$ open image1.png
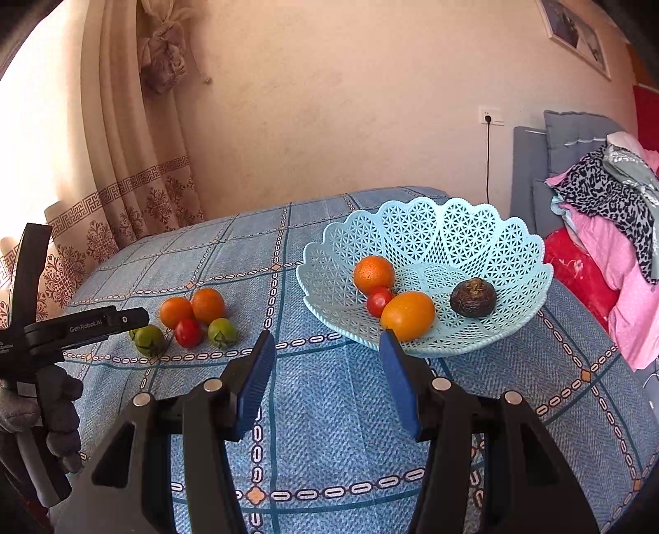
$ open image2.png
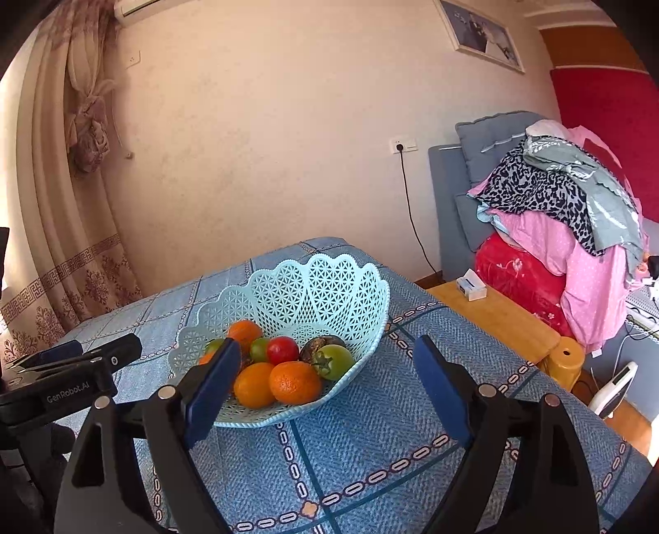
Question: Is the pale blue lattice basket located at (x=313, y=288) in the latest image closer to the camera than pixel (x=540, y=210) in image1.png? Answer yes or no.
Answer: Yes

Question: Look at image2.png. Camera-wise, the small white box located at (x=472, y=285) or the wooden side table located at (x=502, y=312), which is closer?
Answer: wooden side table

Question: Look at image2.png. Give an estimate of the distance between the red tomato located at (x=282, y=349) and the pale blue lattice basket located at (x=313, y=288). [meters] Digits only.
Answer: 0.109

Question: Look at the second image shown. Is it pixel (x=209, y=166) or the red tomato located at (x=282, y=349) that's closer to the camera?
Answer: red tomato located at (x=282, y=349)

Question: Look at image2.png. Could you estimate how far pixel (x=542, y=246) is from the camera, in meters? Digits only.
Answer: 0.818

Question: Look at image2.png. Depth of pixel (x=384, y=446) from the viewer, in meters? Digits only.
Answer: 0.136

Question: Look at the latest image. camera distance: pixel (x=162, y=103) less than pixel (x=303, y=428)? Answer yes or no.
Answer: No

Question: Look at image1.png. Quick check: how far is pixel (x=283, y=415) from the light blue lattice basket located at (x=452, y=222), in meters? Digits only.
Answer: 0.262

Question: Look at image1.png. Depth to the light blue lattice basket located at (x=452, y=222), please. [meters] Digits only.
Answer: 0.265

